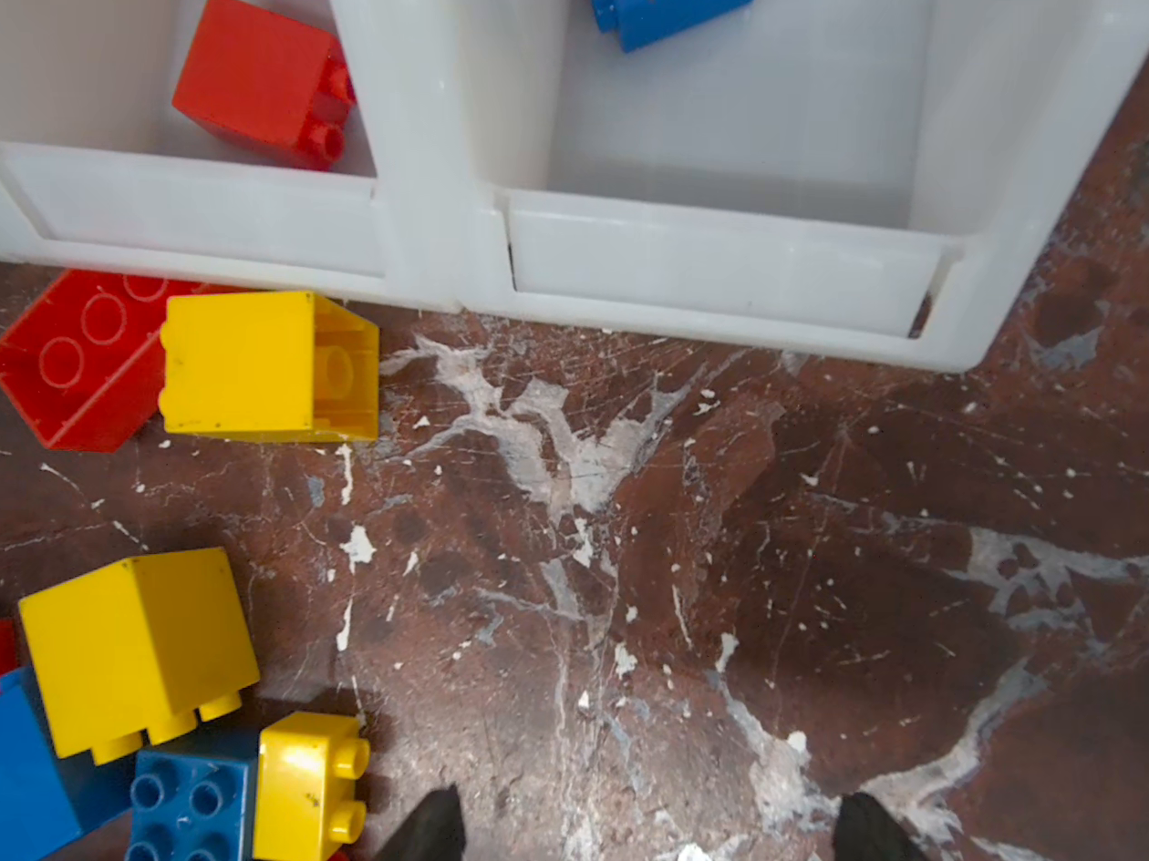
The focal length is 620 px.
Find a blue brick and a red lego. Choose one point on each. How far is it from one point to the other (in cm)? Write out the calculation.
Blue brick: pixel (191, 792), depth ≈ 15.7 cm
Red lego: pixel (264, 86), depth ≈ 16.6 cm
Difference in the image plane ≈ 17.4 cm
Depth difference = 16.6 − 15.7 = 0.9 cm
Total distance = √(difference in the image plane² + depth difference²) = √(17.4² + 0.9²) = 17.4 cm
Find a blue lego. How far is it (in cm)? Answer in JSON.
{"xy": [21, 799], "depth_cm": 15.2}
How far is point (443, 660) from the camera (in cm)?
17.6
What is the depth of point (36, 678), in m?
0.158
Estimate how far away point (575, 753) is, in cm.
17.1
